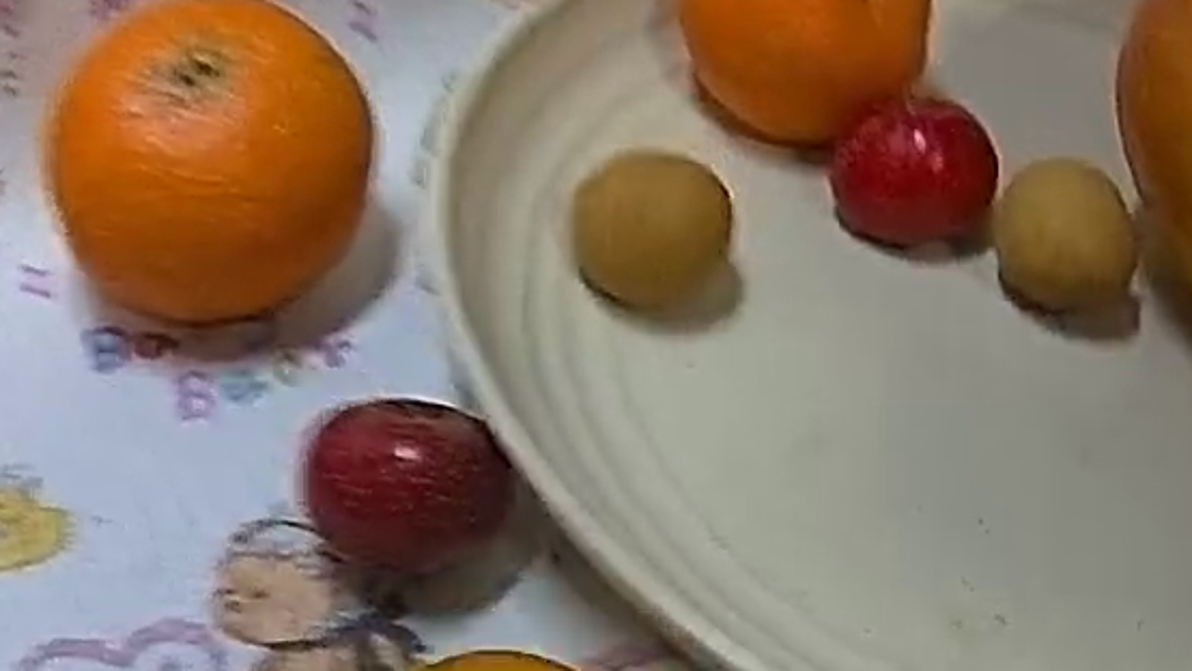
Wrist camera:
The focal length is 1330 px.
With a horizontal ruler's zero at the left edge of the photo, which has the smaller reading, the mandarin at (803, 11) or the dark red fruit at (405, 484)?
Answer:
the dark red fruit
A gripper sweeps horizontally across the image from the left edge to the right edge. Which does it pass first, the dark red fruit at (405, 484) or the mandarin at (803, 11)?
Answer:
the dark red fruit
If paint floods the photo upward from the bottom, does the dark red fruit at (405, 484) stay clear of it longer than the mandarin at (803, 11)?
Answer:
no
